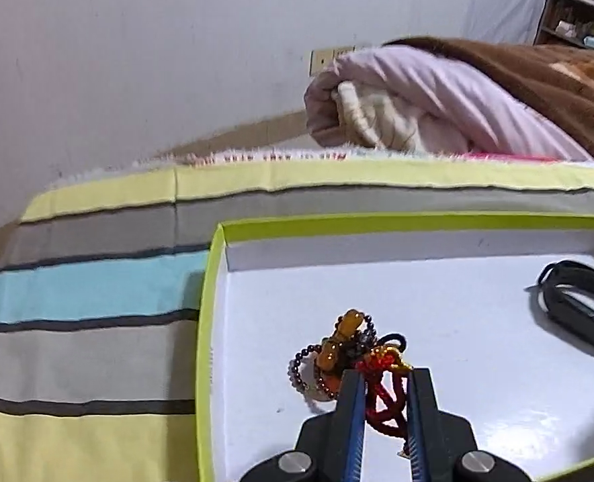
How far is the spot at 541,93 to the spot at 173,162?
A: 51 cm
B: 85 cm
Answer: A
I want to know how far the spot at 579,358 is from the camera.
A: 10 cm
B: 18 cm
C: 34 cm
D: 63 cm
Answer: B
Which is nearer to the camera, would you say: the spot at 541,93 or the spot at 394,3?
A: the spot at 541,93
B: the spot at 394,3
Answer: A
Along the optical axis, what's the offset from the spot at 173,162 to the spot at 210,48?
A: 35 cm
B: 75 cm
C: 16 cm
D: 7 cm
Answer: B
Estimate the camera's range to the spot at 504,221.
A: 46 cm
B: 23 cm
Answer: B
